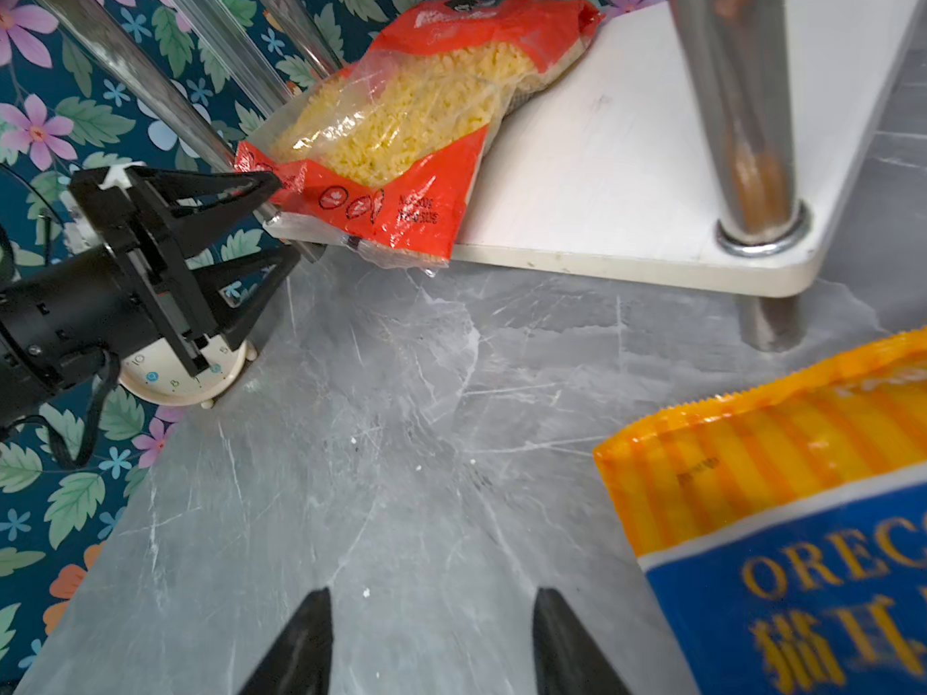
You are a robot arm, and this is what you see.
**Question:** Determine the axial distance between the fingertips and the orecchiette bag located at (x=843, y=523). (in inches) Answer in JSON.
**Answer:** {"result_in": 1.3}

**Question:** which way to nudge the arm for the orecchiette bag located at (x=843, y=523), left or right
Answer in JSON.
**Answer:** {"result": "right"}

